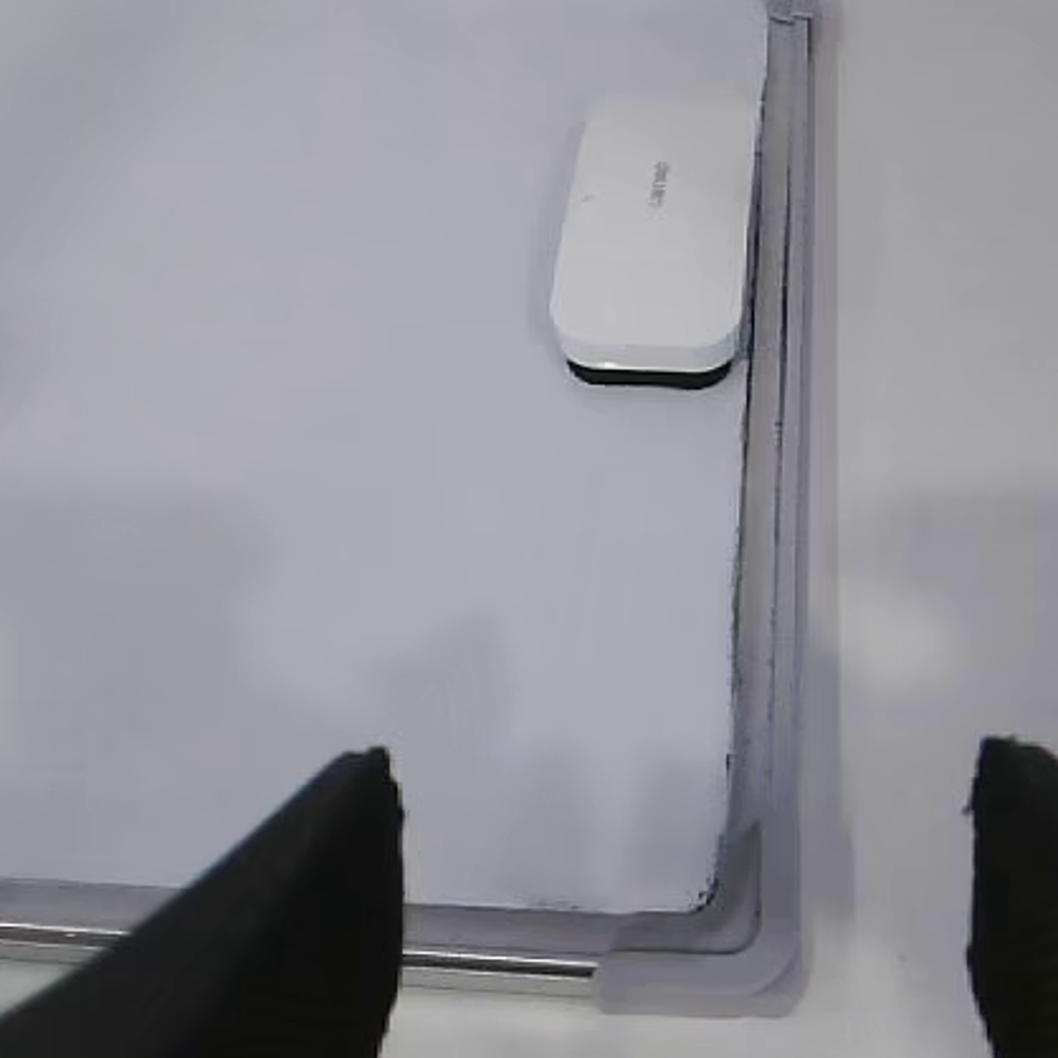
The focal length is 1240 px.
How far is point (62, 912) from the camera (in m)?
0.299
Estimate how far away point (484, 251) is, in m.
0.445
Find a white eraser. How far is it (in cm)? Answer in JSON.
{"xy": [649, 292], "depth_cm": 41.1}
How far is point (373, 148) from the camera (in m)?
0.479
